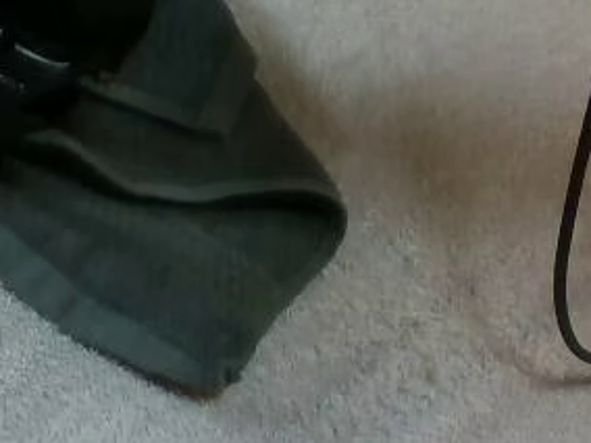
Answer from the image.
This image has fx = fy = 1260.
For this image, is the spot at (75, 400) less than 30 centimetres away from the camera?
no

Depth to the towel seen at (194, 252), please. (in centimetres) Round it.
roughly 50 centimetres

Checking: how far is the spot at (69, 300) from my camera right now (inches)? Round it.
roughly 18 inches

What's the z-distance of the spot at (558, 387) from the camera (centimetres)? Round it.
roughly 51 centimetres

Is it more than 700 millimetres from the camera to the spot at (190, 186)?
no

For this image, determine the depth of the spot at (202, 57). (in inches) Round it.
roughly 21 inches

